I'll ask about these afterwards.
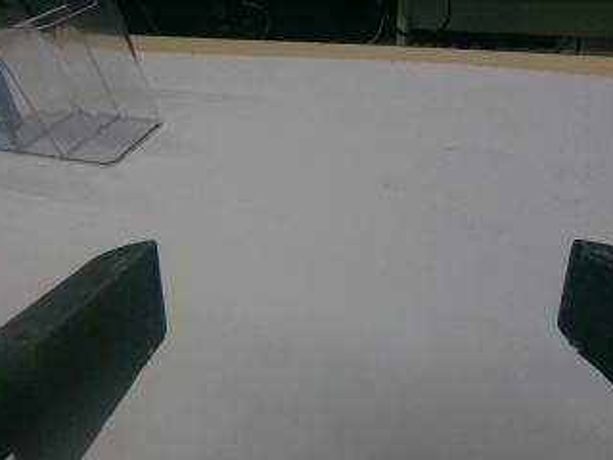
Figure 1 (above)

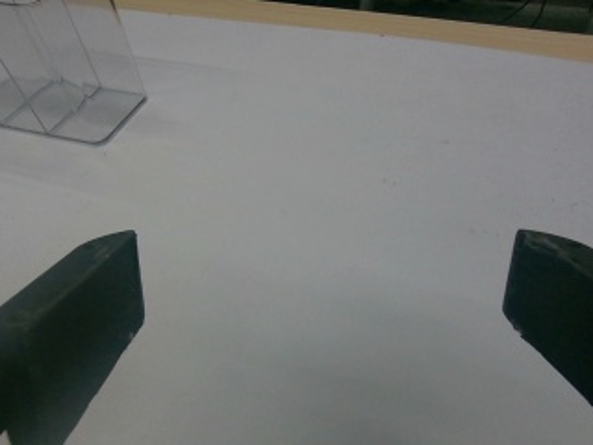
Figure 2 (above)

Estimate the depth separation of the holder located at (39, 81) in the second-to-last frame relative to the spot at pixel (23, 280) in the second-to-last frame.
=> 3.4 cm
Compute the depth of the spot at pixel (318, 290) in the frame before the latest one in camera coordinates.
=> 18.1 cm
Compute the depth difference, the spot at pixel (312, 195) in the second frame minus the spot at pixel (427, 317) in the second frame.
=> 4.7 cm
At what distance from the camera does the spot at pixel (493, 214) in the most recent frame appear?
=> 20.7 cm
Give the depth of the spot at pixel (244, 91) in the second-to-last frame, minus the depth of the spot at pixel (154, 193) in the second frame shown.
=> 11.3 cm
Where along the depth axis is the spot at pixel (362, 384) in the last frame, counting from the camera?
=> 15.4 cm
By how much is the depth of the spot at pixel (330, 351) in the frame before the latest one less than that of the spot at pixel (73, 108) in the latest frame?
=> 7.8 cm
